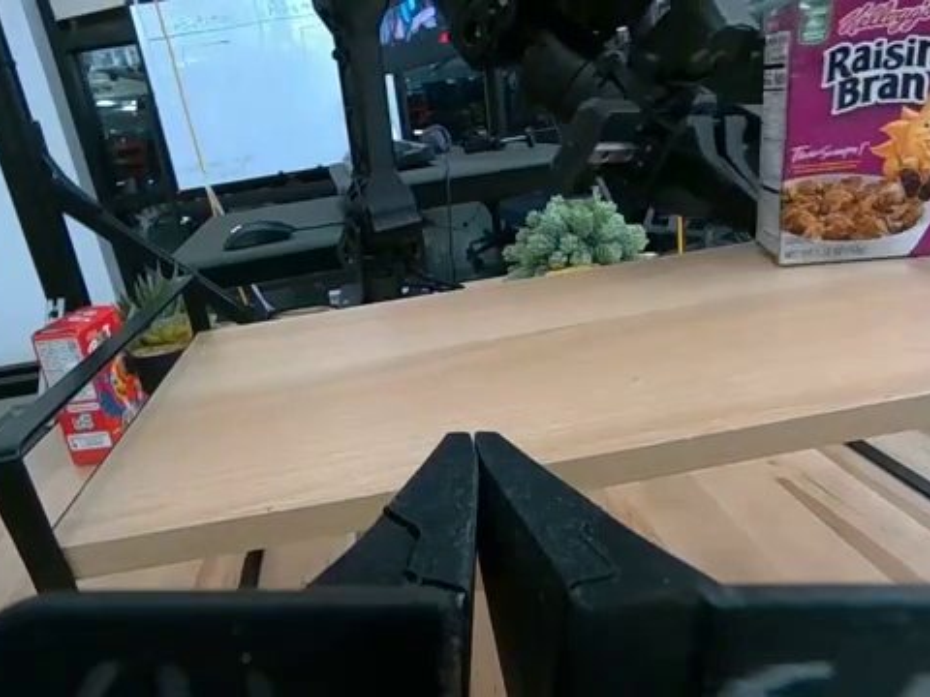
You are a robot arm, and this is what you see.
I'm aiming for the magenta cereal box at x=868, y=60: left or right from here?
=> right
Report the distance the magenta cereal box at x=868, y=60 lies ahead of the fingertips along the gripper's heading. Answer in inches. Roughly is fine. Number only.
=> 9
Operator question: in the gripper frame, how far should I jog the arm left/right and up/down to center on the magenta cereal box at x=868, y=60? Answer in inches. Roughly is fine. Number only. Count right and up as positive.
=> [8, 3]
